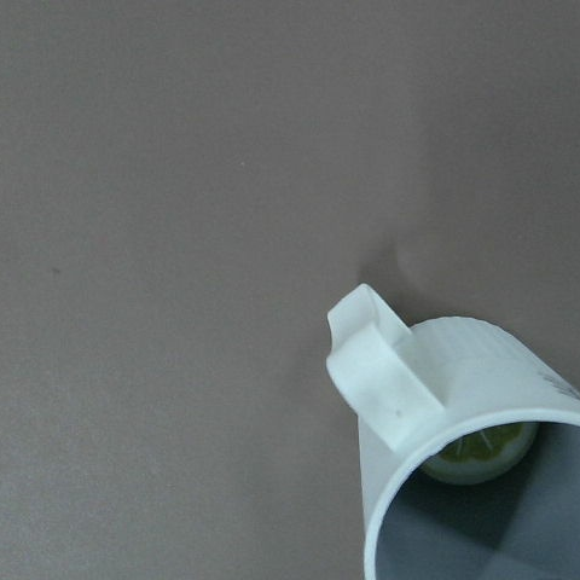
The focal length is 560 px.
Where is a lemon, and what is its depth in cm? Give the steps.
Position in the image: (485, 447)
Edges: (427, 474), (533, 440)
Size in the image = √((533 - 427)² + (474 - 440)²) = 111 px
Actual size ≈ 4.4 cm
Distance = focal length × actual size / size in the image = 560 × 4.4 / 111 = 22.2 cm
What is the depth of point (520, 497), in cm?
21.2
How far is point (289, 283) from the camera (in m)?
0.22
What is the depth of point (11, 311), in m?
0.23
